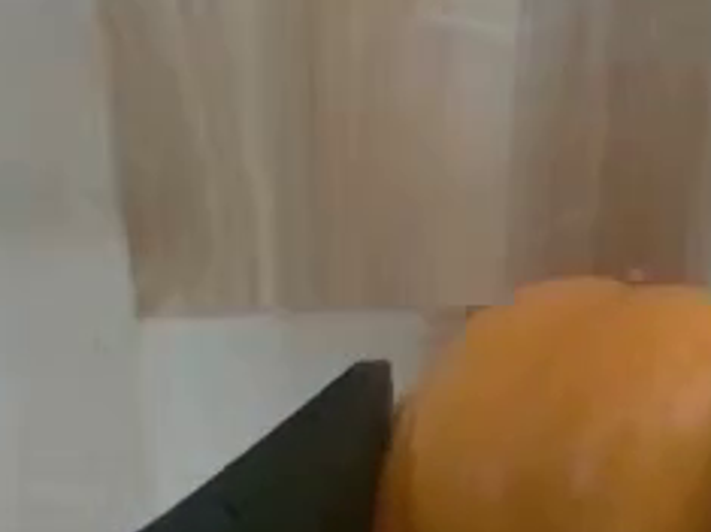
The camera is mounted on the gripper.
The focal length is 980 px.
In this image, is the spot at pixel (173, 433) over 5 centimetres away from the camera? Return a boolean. true
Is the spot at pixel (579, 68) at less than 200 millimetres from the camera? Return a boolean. true
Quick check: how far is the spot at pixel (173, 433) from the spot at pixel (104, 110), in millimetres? 42 millimetres
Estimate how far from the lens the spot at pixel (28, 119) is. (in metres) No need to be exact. I'd estimate 0.11 metres.
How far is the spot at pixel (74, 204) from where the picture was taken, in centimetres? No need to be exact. Depth: 11 centimetres.
